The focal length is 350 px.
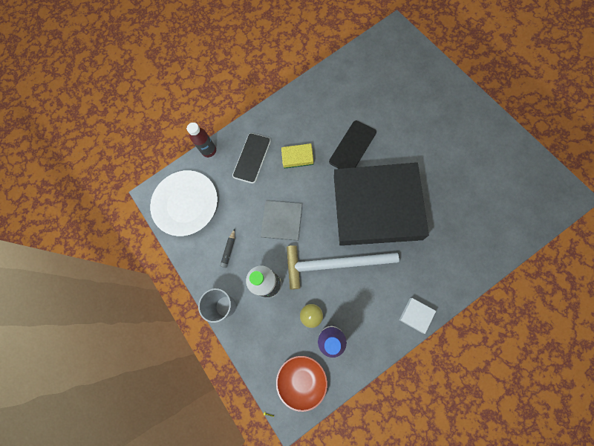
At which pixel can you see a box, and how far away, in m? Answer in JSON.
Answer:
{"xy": [417, 315], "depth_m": 0.829}

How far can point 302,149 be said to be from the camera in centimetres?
97.0

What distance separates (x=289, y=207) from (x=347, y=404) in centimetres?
90.7

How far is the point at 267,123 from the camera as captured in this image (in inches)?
40.53

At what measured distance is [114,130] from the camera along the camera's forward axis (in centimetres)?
181.1

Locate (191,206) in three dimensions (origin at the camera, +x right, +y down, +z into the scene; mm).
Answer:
(-299, -47, 978)

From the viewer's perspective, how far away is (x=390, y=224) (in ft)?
2.818

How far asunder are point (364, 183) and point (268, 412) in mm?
609

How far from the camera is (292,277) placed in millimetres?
879

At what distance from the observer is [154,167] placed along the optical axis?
173.4 centimetres

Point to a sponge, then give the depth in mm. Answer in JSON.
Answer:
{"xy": [297, 155], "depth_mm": 966}

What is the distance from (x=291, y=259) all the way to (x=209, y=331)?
2.647 ft

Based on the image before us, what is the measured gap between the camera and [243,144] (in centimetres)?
101.9

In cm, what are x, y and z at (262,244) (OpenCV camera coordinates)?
(-9.3, 5.7, 93.6)

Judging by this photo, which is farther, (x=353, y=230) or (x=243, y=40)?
(x=243, y=40)

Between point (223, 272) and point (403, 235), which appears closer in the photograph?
point (403, 235)

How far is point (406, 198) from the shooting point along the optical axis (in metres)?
0.872

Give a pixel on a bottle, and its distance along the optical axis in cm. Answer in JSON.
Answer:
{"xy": [263, 282], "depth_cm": 76.4}

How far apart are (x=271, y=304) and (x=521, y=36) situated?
1.857 meters

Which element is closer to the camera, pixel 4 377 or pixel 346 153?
pixel 4 377

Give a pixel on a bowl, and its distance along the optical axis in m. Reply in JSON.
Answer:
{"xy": [301, 383], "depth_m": 0.833}
